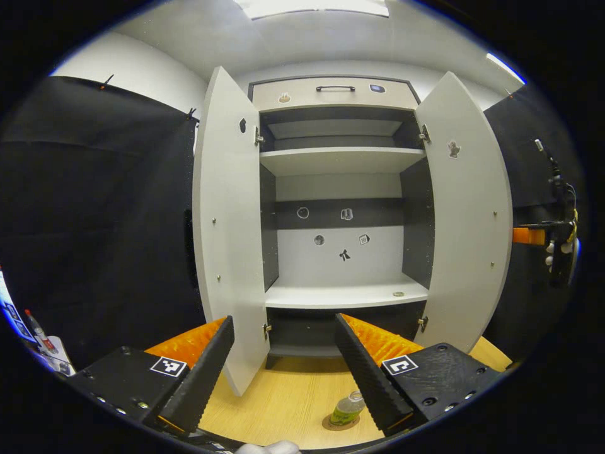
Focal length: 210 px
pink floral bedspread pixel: pink floral bedspread not found
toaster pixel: no toaster in view
